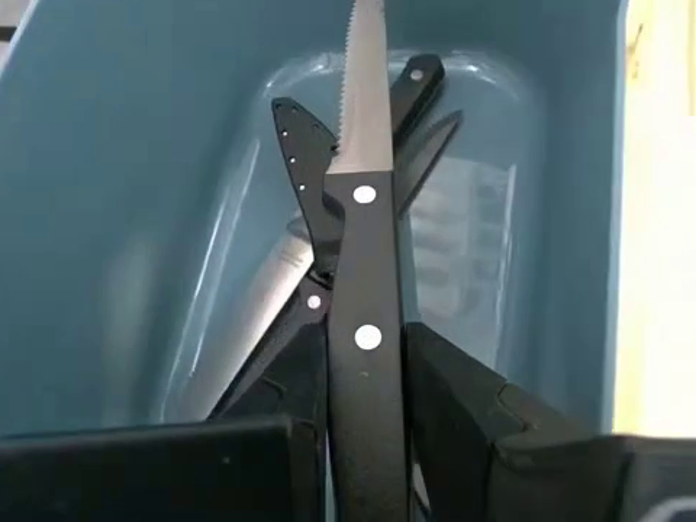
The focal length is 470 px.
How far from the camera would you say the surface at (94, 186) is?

About 17.4 centimeters

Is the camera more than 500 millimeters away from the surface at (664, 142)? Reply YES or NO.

NO

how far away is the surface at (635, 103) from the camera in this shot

About 22.5 centimeters

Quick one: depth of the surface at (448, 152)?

About 23.0 centimeters

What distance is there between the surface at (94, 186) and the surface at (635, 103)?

About 24.2 centimeters

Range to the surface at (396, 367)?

About 9.3 centimeters

